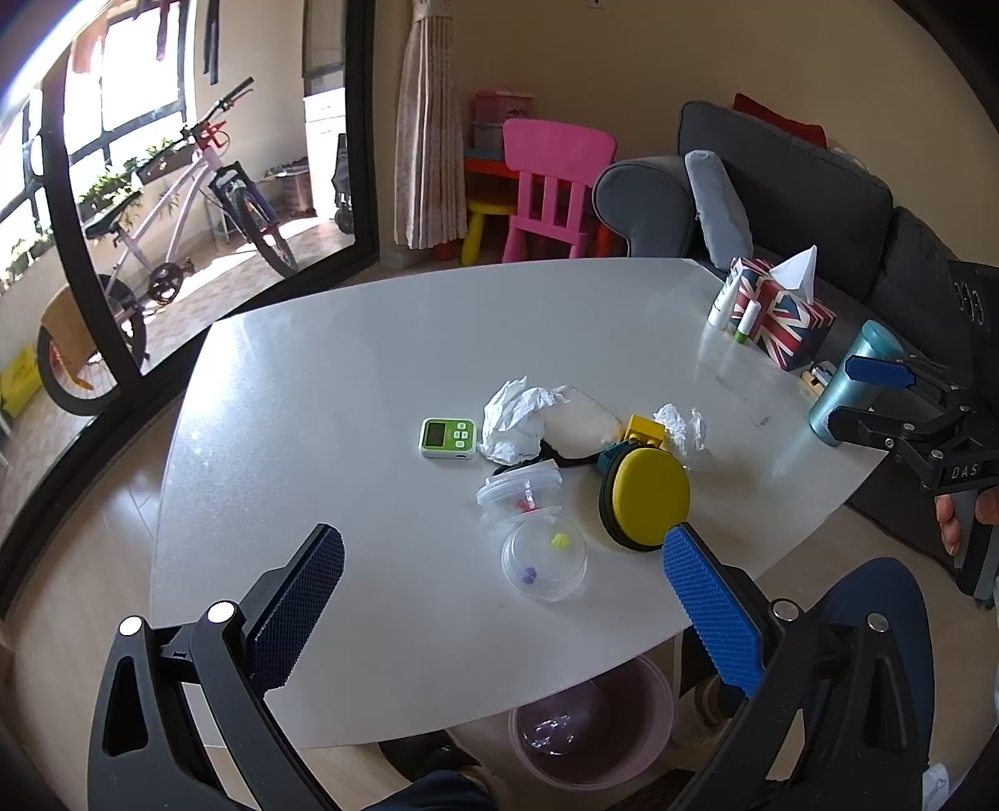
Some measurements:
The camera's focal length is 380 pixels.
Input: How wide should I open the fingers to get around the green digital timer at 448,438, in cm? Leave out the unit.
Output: 4.8
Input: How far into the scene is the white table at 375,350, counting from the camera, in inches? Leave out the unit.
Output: 16.0
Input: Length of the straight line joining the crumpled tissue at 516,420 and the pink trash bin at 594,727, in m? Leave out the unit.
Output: 0.557
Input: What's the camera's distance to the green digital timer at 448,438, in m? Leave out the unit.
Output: 0.320
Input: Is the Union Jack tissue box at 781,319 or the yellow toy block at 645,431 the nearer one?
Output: yellow toy block
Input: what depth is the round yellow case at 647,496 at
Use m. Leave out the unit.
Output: 0.253
